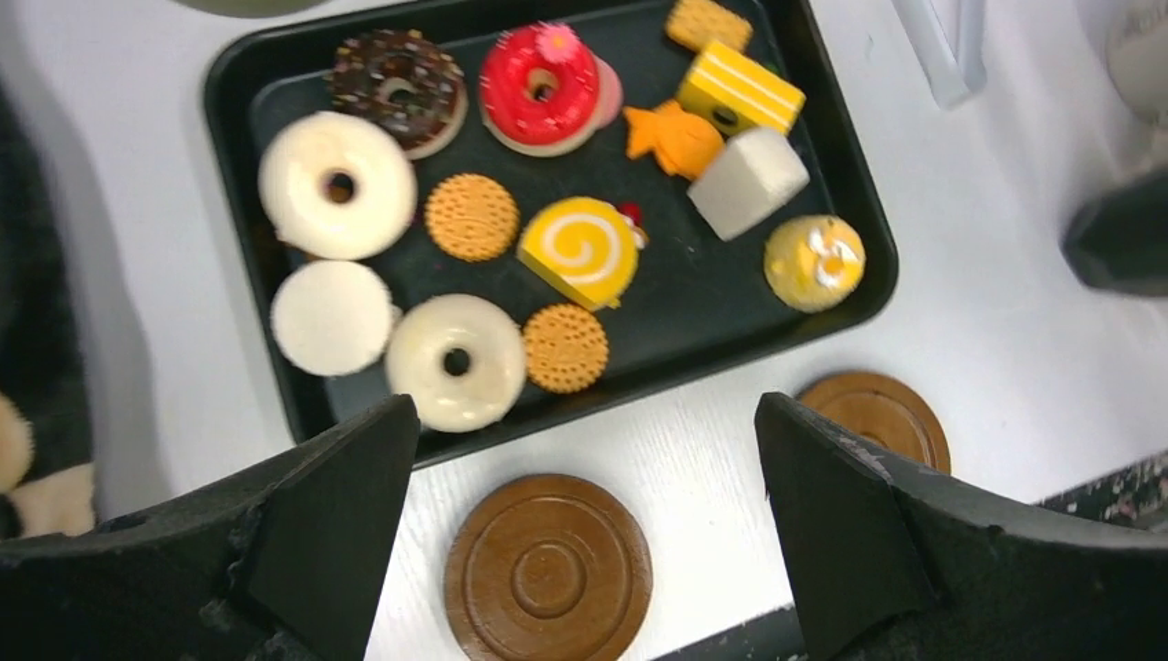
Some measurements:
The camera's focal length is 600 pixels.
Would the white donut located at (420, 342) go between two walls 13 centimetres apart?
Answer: Yes
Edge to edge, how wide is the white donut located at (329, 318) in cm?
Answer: 5.7 centimetres
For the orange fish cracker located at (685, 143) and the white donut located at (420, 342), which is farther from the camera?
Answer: The orange fish cracker
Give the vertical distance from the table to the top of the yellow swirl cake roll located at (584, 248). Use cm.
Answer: 3.5 centimetres
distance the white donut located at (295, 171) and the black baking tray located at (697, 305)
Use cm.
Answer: 22.0 centimetres
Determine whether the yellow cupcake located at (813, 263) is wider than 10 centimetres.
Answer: No
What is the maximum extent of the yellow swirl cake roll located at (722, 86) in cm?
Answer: 6.6 centimetres
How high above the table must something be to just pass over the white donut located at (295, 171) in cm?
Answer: 5.4 centimetres
